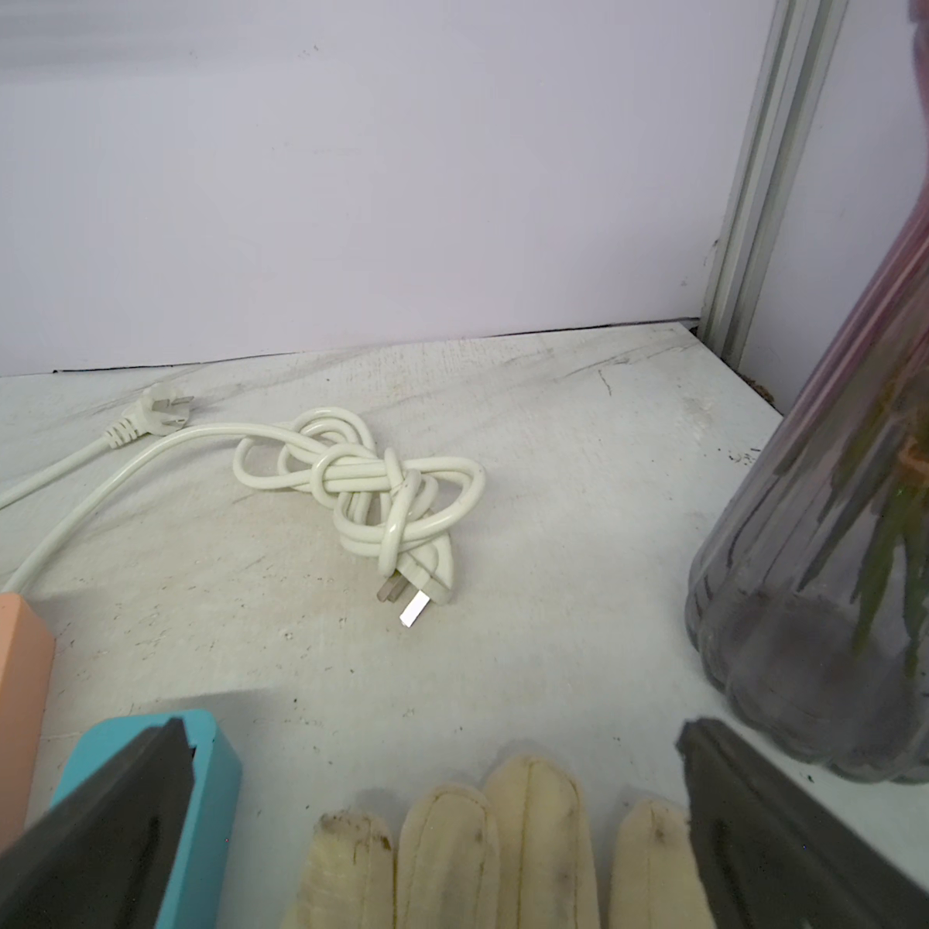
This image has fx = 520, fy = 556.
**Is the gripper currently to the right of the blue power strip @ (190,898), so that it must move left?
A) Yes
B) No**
A) Yes

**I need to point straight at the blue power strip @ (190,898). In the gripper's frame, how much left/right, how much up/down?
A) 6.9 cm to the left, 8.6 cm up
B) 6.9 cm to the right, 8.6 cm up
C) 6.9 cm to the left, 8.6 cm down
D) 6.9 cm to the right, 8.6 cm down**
C) 6.9 cm to the left, 8.6 cm down

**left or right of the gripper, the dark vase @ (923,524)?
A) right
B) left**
A) right

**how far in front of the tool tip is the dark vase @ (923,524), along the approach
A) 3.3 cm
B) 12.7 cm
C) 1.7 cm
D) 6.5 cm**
D) 6.5 cm

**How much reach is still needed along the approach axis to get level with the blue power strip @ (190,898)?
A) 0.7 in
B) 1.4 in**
A) 0.7 in

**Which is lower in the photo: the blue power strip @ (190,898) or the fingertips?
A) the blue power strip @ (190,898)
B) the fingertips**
A) the blue power strip @ (190,898)

